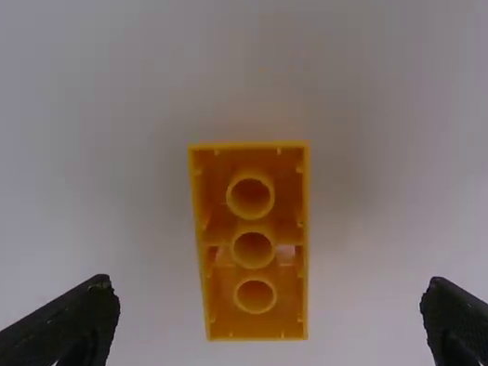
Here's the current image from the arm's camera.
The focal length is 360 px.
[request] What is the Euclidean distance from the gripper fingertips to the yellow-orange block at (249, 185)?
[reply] 30mm
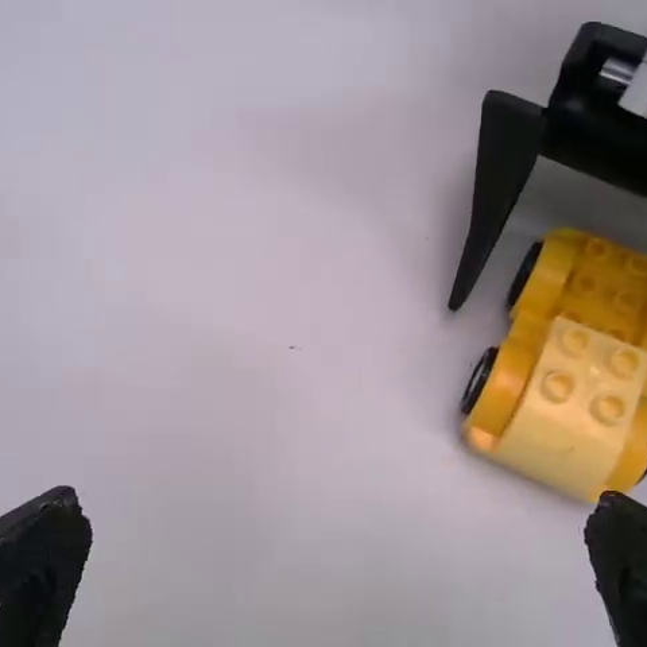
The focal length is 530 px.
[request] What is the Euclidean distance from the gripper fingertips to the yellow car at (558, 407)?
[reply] 96mm
